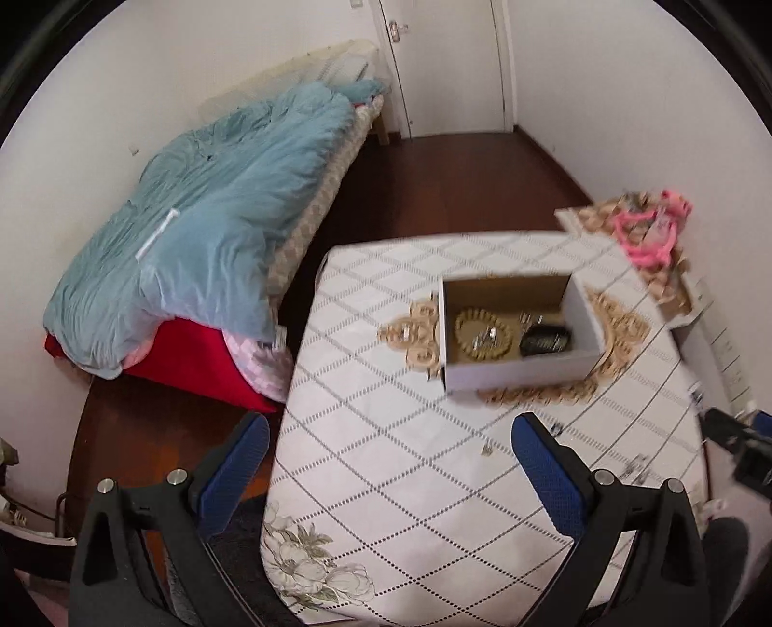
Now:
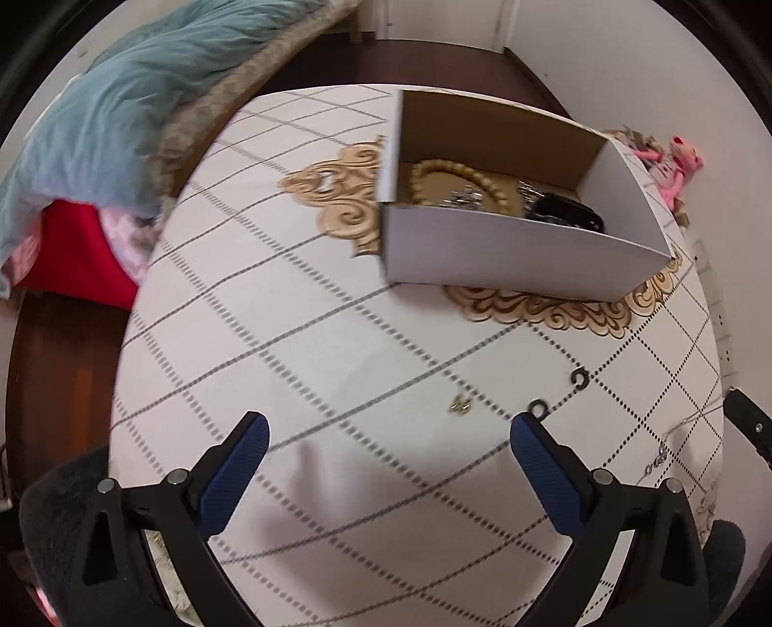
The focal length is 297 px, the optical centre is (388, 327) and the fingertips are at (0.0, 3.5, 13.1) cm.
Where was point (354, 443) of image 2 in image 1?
[436, 473]
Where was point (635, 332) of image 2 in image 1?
[600, 395]
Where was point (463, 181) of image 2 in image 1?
[485, 324]
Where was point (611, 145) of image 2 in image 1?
[571, 281]
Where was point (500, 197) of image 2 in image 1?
[506, 332]
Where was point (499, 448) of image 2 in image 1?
[512, 469]
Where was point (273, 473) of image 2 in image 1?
[392, 492]
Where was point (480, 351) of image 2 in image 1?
[498, 422]
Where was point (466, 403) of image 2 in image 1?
[490, 449]
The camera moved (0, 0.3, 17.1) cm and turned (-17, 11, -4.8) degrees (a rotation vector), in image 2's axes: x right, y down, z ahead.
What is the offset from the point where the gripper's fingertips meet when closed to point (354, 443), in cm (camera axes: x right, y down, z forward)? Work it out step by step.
Match in image 1: (436, 473)
Lens distortion: too large to triangulate
Estimated depth: about 14.8 cm
Right of the camera: about -1.8 cm
Down from the camera: about 6.1 cm
Offset = (right, down, depth) - fingertips = (-1.8, 6.1, 14.8) - (0.0, 3.5, 13.1) = (-1.8, 2.6, 1.7) cm
Between the fingers? no
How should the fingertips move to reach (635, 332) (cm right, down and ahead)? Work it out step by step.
Match in image 1: (600, 395)
Lens distortion: too large to triangulate
Estimated depth: about 17.2 cm
Right of the camera: about 19.3 cm
Down from the camera: about 0.4 cm
Offset = (right, down, depth) - fingertips = (19.3, 0.4, 17.2) - (0.0, 3.5, 13.1) = (19.3, -3.1, 4.1) cm
Between the fingers? no
